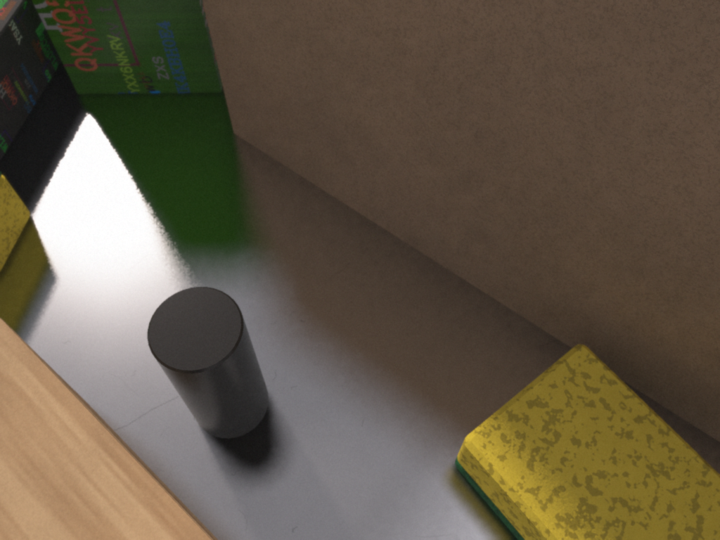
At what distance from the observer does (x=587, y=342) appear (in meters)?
0.264

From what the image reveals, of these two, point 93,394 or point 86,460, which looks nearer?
point 86,460

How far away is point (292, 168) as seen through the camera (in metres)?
0.319

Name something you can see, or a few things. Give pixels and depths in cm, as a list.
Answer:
- cylinder [209, 360]: 20.1 cm

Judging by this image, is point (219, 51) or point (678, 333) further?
point (219, 51)

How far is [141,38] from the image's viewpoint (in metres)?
0.314

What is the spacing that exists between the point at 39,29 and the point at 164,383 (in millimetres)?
192

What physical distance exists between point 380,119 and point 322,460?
12.6 centimetres

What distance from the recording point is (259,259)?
0.296 m

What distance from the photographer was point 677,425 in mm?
258

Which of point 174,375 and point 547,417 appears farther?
point 547,417

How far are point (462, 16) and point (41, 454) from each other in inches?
6.36

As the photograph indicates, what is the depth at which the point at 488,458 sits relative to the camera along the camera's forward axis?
223 millimetres

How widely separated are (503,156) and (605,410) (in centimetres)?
9.2

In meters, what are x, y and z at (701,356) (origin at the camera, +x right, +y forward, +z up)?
(0.113, 0.227, -0.028)

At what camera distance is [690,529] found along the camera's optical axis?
8.34 inches

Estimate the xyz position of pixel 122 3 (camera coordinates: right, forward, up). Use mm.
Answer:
(-103, 298, 116)

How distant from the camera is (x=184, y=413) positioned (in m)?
0.261
